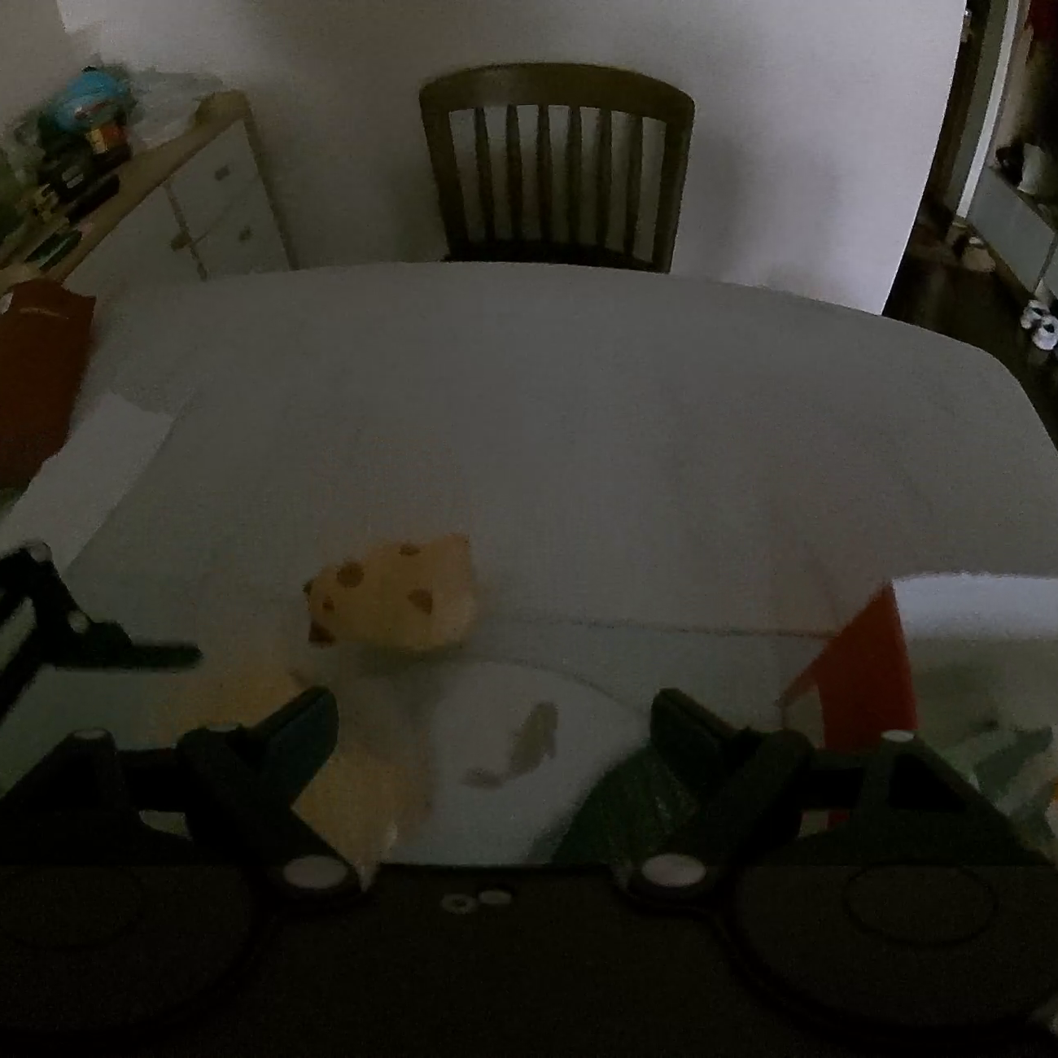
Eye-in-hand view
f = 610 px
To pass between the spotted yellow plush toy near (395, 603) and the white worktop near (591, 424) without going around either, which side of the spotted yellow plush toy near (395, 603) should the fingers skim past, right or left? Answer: Right
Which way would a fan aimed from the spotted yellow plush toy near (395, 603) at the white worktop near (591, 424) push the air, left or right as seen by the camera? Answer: Right
